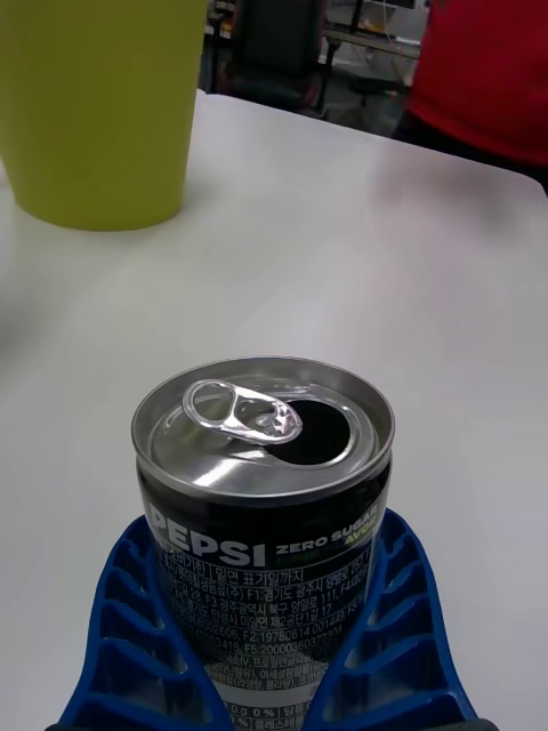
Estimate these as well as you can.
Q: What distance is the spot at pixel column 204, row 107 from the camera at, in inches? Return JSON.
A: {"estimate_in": 29}
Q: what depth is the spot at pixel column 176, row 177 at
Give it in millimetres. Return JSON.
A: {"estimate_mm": 415}
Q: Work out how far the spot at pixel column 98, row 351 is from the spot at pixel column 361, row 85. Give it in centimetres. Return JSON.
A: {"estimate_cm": 367}
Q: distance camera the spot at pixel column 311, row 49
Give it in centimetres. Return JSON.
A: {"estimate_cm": 219}
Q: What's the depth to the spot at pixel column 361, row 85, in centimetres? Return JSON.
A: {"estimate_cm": 324}
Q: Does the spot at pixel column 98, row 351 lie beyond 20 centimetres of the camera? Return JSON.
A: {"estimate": true}
